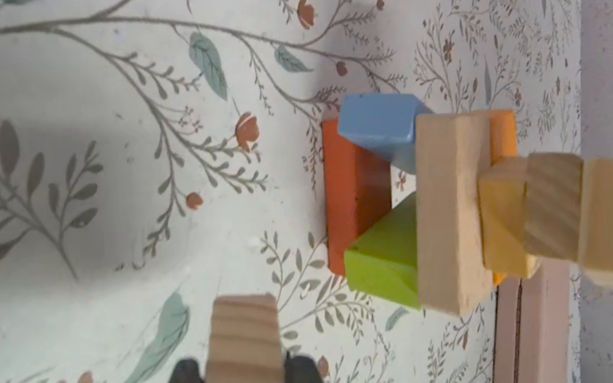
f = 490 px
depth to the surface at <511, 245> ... 17.1 centimetres
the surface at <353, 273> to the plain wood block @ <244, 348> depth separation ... 9.5 centimetres
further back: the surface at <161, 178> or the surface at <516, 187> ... The surface at <516, 187>
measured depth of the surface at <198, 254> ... 15.7 centimetres
